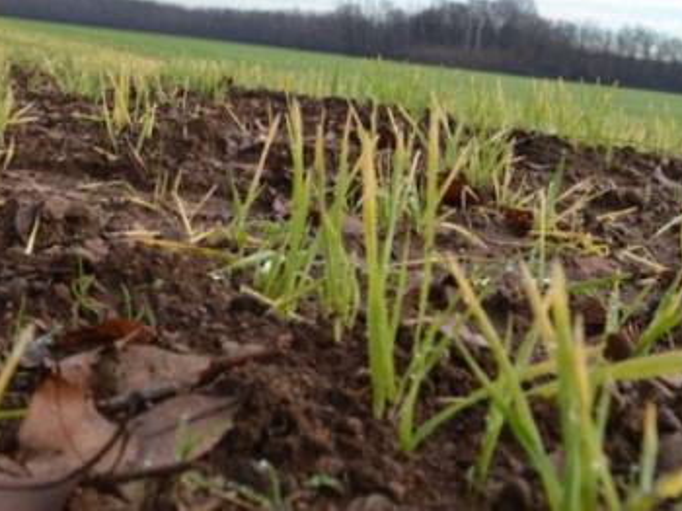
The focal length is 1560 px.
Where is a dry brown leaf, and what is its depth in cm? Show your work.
Pixel: (67, 420)
Edges: (59, 471), (80, 353)
Size in pixels = √((80 - 59)² + (471 - 353)²) = 120 px
Physical size ≈ 3.9 cm
Depth = focal length × physical size / size in pixels = 1560 × 3.9 / 120 = 50.7 cm
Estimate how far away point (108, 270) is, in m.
0.650
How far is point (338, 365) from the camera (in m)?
0.566
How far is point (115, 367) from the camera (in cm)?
55.4
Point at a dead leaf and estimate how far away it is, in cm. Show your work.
Pixel: (176, 433)
Edges: (113, 471), (236, 400)
Size in pixels = √((236 - 113)² + (471 - 400)²) = 142 px
Physical size ≈ 4.7 cm
Depth = focal length × physical size / size in pixels = 1560 × 4.7 / 142 = 51.6 cm
